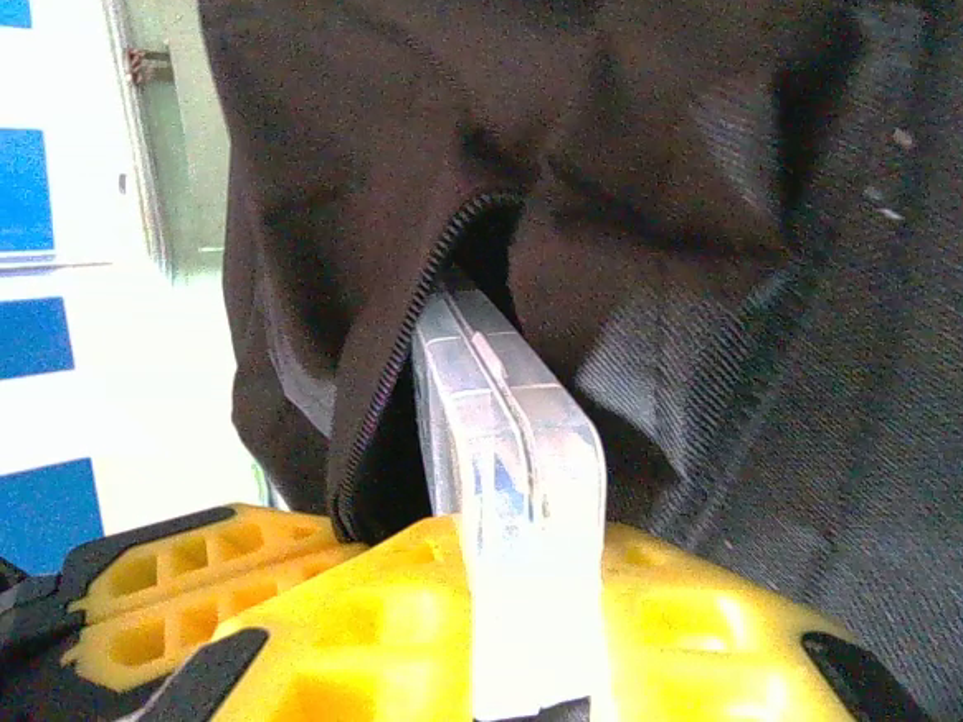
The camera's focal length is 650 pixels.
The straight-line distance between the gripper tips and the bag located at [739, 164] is 6.4 centimeters.
